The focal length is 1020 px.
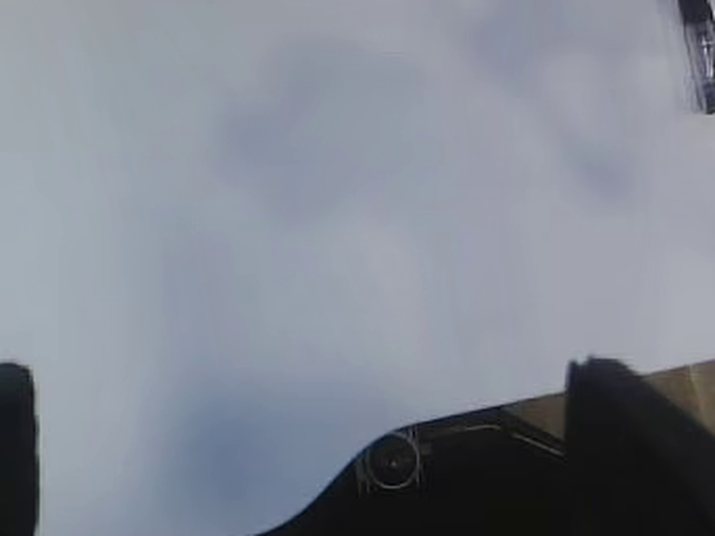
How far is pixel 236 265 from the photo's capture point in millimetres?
366

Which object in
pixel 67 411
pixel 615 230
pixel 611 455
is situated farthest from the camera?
pixel 615 230

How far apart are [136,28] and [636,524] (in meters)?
0.302

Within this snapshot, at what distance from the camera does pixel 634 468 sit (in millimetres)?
102

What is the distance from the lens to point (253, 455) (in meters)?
0.363

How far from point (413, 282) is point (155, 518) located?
0.404 feet

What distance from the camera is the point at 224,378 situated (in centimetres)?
36.3

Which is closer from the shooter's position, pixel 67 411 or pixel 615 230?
pixel 67 411

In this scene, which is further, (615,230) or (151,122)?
(615,230)

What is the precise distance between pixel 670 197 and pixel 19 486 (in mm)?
350

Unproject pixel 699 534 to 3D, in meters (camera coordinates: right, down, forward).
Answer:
(0.028, 0.022, 0.090)

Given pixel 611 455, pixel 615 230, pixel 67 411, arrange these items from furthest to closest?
pixel 615 230 > pixel 67 411 > pixel 611 455

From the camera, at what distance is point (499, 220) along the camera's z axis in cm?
39.7

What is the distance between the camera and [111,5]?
360 mm

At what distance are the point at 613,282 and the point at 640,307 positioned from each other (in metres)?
0.014

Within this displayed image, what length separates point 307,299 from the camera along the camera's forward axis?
1.224 feet

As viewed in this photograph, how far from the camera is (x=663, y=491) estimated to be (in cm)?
9.6

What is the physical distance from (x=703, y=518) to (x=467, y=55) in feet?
1.071

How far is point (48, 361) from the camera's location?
1.135ft

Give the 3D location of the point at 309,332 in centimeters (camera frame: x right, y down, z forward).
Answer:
(-1.7, 2.3, 37.2)

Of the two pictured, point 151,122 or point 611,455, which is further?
point 151,122

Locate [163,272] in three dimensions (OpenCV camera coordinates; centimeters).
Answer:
(-6.8, 0.2, 35.9)
